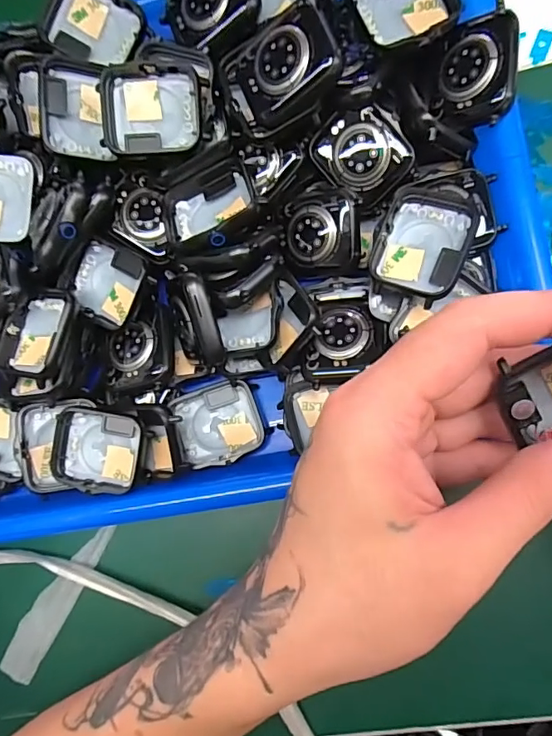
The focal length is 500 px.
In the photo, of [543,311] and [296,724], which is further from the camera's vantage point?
[296,724]

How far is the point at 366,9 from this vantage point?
22.1cm

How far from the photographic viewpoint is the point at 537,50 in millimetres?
243

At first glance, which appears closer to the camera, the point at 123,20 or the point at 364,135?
the point at 364,135

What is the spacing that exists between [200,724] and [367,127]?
9.32 inches

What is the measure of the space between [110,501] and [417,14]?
10.10 inches

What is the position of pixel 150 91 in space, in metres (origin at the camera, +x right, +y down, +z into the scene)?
(-0.055, -0.122, 0.231)

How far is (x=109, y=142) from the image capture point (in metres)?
0.228

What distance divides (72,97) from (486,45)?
0.600 feet

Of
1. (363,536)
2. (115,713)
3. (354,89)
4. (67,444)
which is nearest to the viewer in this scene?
(363,536)

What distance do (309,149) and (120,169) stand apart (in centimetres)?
9.0

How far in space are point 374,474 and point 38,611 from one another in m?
0.224

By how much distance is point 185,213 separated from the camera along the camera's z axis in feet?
0.770

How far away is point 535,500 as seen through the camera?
0.139m

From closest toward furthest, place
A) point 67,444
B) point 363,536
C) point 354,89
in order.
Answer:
point 363,536
point 354,89
point 67,444

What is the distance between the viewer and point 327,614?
13.1cm

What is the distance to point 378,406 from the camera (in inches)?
5.30

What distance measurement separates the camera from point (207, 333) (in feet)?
0.722

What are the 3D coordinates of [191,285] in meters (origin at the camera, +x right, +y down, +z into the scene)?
(-0.036, -0.035, 0.218)

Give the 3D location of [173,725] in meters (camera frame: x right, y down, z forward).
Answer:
(-0.033, 0.115, 0.155)

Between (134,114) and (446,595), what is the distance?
0.231 metres

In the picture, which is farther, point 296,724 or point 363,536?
point 296,724

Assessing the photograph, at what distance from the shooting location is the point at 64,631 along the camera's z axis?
0.260 m
